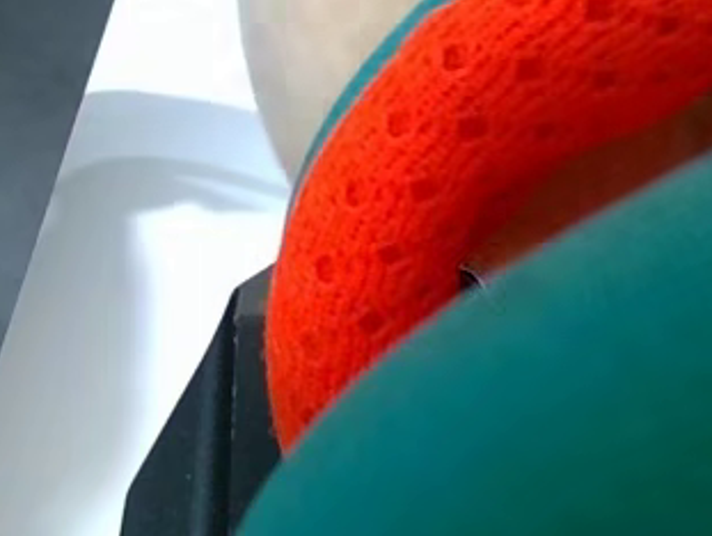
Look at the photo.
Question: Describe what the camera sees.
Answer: This is a close-up in which a bright orange-red knitted material with small holes curves past a smooth teal shape. A rounded beige shape is at the top and a dark, angular object is at the lower left. Behind them is a white surface with soft shadows, with a grey area at the far left.

Question: Is the separation between the point at x=655, y=411 and the camera under 10 centimeters? True or false?
Answer: True.

Question: How far into the scene is pixel x=69, y=349, counting from the camera? Use centimetres.
Answer: 35.3 centimeters.

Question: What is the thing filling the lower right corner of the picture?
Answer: A smooth, curved teal object, too close to identify

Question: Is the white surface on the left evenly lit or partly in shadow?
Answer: It is partly in shadow, with bright patches as well.

Question: quick q: pixel x=410, y=225 under 3.2 centimeters from the cam? True or false?
Answer: False.

